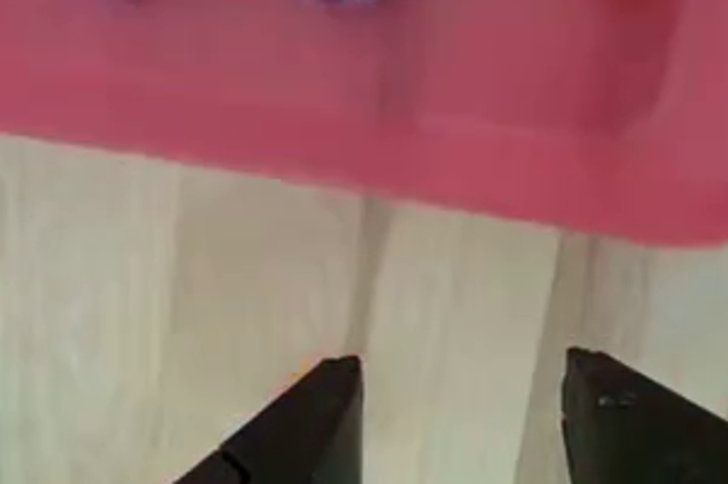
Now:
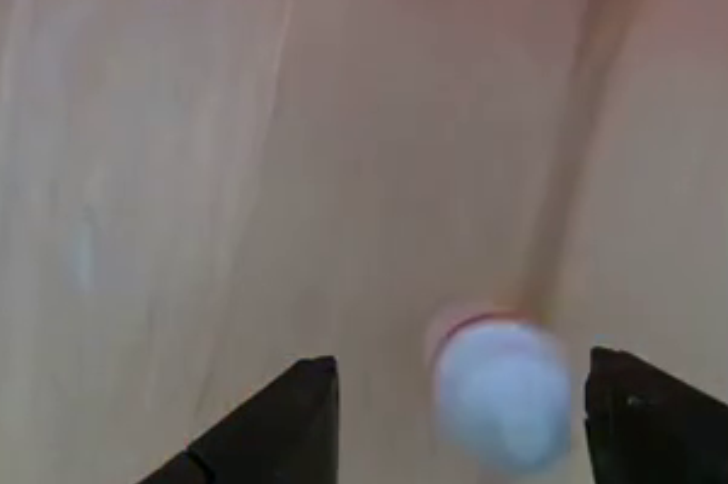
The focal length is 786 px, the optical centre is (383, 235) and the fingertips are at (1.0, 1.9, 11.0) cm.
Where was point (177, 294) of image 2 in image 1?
[131, 382]
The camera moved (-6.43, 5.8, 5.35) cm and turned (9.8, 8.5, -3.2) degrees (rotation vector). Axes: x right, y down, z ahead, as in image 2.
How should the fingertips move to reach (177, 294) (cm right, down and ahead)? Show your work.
Match in image 1: (131, 382)
Lens distortion: small
Without the rotation = (131, 382) rotated by (-9.8, -8.5, 3.2) degrees = (-35, 522)
Parallax in y = 522 - 294 = 228 px
Pixels from centre = 522 - 235 = 287 px
Depth = (focal length · move down - pixels from centre · move ahead) / parallax = (786 · 5.8 - 287 · 5.35) / 228 = (4558.8 - 1535.45) / 228 = 3023.35 / 228 = 13.3 cm
Right of the camera = (x - centre x) · depth / focal length = (177 - 383) · 13.3 / 786 = -3.5 cm
Down from the camera = (y - centre y) · depth / focal length = (294 - 235) · 13.3 / 786 = 1.0 cm
Offset = (right, down, depth) - fingertips = (-3.5, 1.0, 13.3) - (1.0, 1.9, 11.0) = (-4.5, -0.9, 2.3) cm
Would the fingertips close on that exact spot? no
